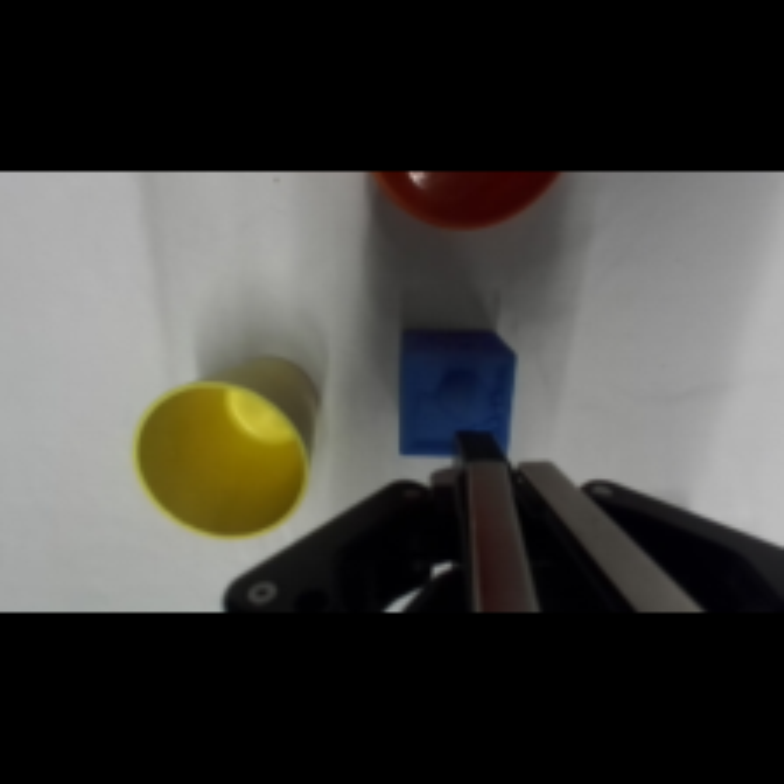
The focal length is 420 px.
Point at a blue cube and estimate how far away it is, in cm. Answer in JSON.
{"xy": [460, 390], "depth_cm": 21.7}
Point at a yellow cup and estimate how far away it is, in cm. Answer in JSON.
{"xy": [225, 456], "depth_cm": 25.2}
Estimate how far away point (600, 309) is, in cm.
25.1
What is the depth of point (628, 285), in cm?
24.6
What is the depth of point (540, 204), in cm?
23.4
